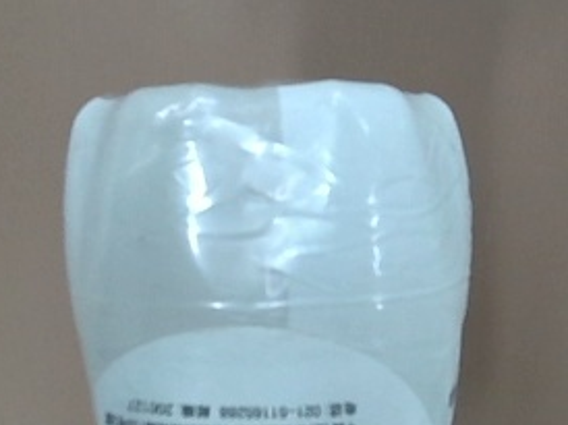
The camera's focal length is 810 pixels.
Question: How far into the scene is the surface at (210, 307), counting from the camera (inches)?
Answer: Around 4.5 in

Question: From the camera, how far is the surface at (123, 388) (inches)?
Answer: Around 4.7 in

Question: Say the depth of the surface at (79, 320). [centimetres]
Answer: Around 12.8 cm

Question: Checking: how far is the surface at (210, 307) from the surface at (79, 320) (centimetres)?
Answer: Around 2.5 cm

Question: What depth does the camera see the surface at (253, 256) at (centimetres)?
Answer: Around 11.5 cm

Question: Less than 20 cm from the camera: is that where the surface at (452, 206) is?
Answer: Yes

